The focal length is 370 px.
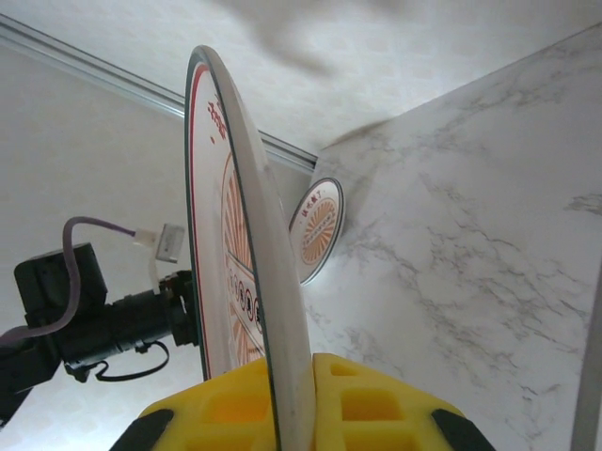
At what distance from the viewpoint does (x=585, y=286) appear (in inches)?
10.34

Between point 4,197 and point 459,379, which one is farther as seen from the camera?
point 4,197

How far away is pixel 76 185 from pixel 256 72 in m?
0.404

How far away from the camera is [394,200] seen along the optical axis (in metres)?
0.505

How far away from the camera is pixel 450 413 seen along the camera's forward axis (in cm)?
6.2

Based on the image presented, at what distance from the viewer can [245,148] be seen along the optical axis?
0.070 m

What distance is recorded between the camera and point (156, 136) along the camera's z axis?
747 mm

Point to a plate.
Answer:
[233, 188]

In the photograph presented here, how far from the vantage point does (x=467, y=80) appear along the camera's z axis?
44.2cm

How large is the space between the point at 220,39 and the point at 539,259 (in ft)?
1.501

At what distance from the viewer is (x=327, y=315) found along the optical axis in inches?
22.29

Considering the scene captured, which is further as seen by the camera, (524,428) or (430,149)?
(430,149)

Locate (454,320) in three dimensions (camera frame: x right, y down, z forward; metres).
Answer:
(0.148, 0.089, 0.354)

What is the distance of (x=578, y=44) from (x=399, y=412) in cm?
40.5

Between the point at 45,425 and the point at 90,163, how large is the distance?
477 mm

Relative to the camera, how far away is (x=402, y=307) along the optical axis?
42.5cm

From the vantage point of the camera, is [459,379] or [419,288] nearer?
[459,379]

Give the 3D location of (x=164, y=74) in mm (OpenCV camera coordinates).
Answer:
(-243, -274, 653)
